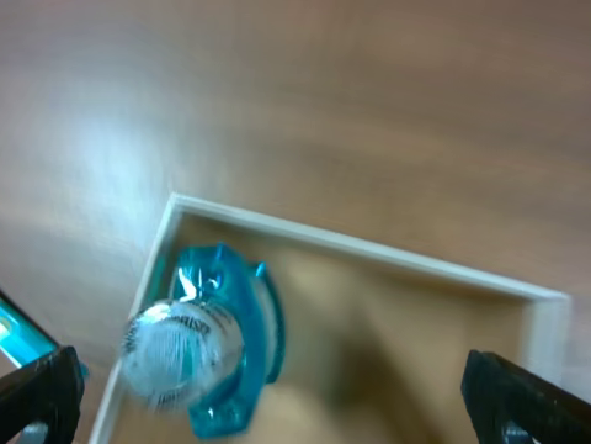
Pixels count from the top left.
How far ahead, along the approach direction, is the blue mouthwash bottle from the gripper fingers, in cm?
Approx. 1.8 centimetres
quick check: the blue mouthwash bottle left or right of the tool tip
Left
